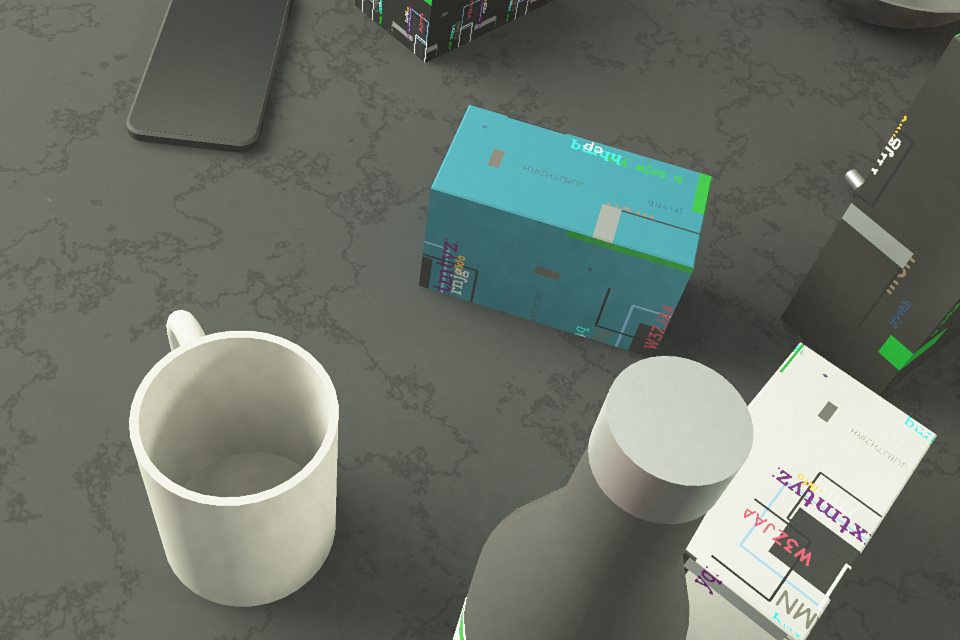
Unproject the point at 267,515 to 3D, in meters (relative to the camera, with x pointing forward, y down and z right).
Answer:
(0.337, 0.067, -0.072)

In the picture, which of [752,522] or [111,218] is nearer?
[752,522]

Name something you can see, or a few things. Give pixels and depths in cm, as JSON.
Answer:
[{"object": "mug", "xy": [238, 446], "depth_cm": 42.6}]

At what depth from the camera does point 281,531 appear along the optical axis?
0.351 meters

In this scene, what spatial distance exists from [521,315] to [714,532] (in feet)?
0.570

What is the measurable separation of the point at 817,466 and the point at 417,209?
25.4 cm

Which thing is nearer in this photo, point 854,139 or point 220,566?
point 220,566

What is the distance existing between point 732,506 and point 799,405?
0.192 feet

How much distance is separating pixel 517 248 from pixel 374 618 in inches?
6.96

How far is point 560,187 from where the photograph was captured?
0.458 metres

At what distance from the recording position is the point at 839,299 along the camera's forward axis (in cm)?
48.3

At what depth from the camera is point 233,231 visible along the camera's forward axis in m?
0.511

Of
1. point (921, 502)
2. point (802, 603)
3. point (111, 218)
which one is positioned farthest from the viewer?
point (111, 218)

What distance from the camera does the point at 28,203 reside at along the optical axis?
505 mm

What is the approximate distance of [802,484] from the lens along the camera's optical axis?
1.230ft

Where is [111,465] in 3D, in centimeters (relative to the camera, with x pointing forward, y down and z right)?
(42.5, 6.2, -15.8)

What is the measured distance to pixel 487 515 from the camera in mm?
433

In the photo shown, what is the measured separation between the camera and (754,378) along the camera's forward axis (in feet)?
1.630
